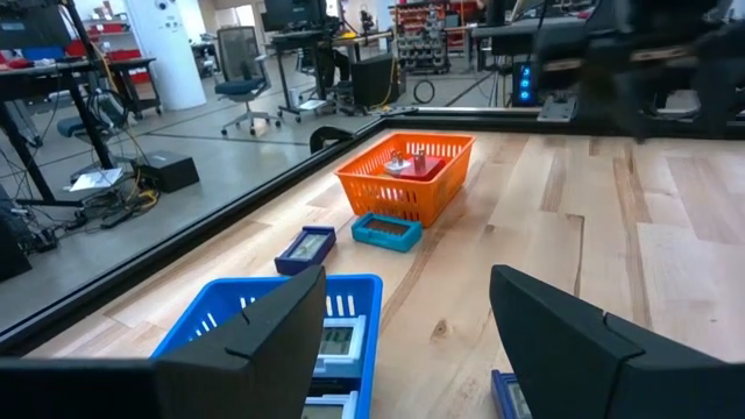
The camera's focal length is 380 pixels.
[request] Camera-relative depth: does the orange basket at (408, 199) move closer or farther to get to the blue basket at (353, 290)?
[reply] closer
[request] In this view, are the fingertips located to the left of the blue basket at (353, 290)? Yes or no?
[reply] no
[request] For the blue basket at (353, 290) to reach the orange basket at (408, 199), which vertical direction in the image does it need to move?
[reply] up
